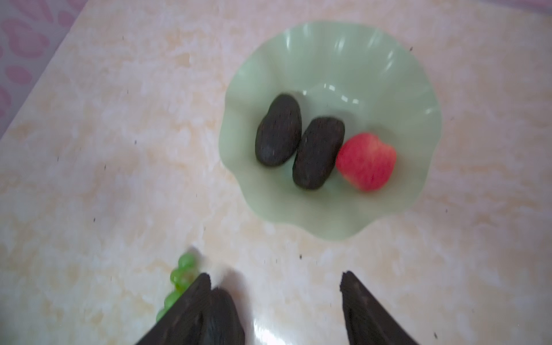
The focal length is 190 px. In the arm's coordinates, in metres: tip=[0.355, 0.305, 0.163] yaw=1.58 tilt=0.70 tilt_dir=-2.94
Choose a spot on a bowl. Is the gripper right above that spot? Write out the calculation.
Bowl: at (344, 53)
Spot straight below the gripper: (291, 243)
Gap right in the image ~ 0.071 m
Gap up in the image ~ 0.209 m
Image right, in the arm's axes = (cos(yaw), sin(yaw)) = (cos(1.58), sin(1.58)) = (-0.009, 1.000)
Image up, in the arm's axes = (-sin(yaw), cos(yaw)) = (-1.000, -0.009)
Move = gap right * image right + gap up * image up = 0.071 * (-0.009, 1.000) + 0.209 * (-1.000, -0.009) = (-0.210, 0.069) m
Target = tip + move = (0.355, 0.305) + (-0.210, 0.069) = (0.145, 0.374) m
Length of the move = sqrt((-0.210)**2 + 0.069**2) = 0.221 m
Lined up (within 0.02 m)? 0.221 >= 0.02, so no
